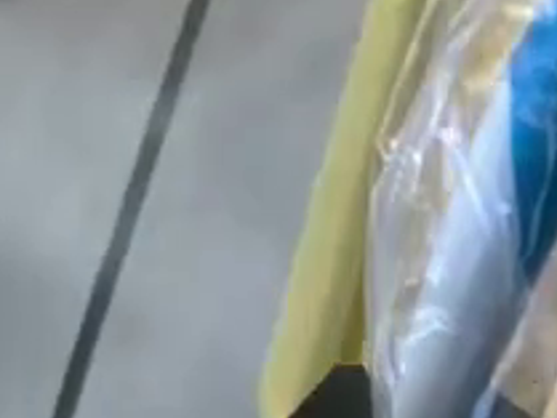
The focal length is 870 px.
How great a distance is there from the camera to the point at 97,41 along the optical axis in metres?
2.523

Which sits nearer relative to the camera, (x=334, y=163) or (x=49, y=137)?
(x=334, y=163)

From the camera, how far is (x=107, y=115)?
2350mm

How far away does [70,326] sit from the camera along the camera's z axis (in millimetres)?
2098

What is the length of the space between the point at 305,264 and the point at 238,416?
1.268 metres

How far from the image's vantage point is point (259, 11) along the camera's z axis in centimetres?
212.6

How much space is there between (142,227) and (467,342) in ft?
6.684

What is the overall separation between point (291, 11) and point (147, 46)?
48.7 cm

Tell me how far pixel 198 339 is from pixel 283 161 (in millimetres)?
421

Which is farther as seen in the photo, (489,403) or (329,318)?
(329,318)

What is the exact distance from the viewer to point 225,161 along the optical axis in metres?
1.990

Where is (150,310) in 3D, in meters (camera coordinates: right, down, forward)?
(-0.284, 0.229, 1.947)

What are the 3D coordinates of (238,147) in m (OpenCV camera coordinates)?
(-0.087, -0.136, 1.981)

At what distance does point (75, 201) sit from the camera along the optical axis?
2.283 metres

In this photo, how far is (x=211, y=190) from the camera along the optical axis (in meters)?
1.976

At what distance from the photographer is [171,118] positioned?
2177 mm

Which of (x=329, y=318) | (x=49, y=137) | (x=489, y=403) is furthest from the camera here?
(x=49, y=137)

